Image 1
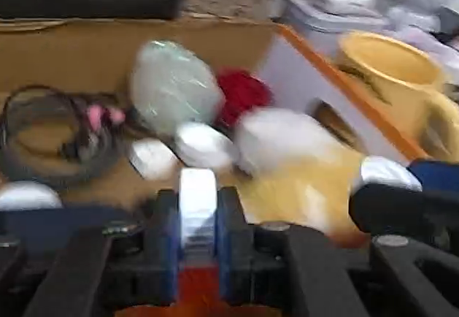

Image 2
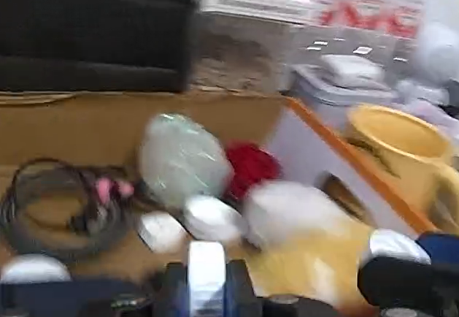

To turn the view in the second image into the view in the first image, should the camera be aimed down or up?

down

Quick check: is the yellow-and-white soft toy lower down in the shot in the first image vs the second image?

no

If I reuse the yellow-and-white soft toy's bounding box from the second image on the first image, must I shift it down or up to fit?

up

